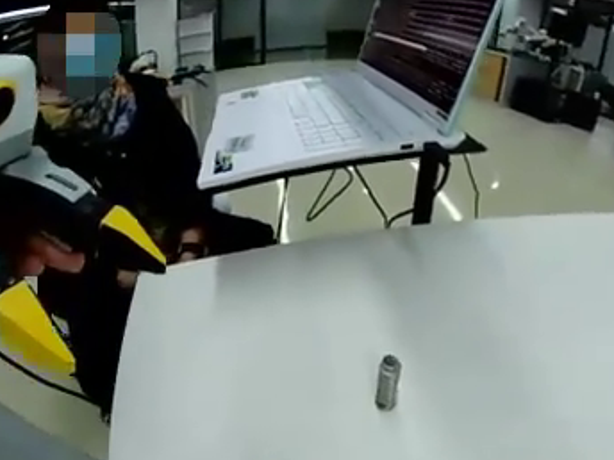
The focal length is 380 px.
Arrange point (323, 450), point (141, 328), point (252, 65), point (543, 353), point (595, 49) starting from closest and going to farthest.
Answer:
point (323, 450) → point (543, 353) → point (141, 328) → point (595, 49) → point (252, 65)

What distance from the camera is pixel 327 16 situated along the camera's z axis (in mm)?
5064

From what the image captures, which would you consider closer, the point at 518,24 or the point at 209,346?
the point at 209,346

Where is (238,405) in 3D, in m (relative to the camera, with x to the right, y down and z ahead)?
(-0.062, 0.141, 0.286)

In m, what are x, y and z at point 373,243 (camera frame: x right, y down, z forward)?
(0.083, 0.016, 0.465)

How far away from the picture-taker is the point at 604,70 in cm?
360.1

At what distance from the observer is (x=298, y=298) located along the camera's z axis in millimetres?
390

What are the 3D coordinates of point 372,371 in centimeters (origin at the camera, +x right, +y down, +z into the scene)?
(5.4, 12.1, 30.3)

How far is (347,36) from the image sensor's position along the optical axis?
5.149m

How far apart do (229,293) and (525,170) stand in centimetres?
283.6

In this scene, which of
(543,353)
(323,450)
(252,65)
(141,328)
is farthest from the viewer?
(252,65)

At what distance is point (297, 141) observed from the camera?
0.382 m

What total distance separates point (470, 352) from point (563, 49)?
5.300m

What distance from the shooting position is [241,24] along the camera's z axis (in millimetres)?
5297

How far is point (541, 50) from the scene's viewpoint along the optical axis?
3.959 metres

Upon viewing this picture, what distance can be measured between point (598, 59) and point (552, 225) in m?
5.202

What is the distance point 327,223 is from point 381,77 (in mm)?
1501

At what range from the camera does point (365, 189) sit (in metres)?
2.286

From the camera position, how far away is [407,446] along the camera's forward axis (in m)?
0.240

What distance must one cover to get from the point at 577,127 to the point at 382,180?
3.323 m

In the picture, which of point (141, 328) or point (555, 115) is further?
point (555, 115)

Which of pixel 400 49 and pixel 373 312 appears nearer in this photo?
pixel 373 312

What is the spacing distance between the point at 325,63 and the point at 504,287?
18.224ft
